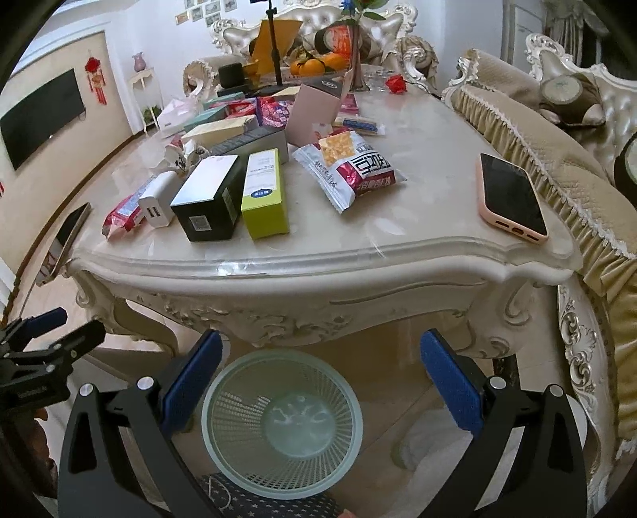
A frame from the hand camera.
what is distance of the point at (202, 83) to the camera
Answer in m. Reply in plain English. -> The point at (202, 83) lies at roughly 1.173 meters from the camera.
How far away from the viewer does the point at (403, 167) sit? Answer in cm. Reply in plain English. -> Looking through the camera, the point at (403, 167) is about 23.1 centimeters away.
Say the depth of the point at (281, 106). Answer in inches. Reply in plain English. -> The camera is separated from the point at (281, 106) by 11.2 inches.
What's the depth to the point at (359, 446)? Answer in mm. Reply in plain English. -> The point at (359, 446) lies at roughly 260 millimeters from the camera.
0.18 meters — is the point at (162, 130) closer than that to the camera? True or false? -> False.
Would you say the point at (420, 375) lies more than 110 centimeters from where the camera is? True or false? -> False.
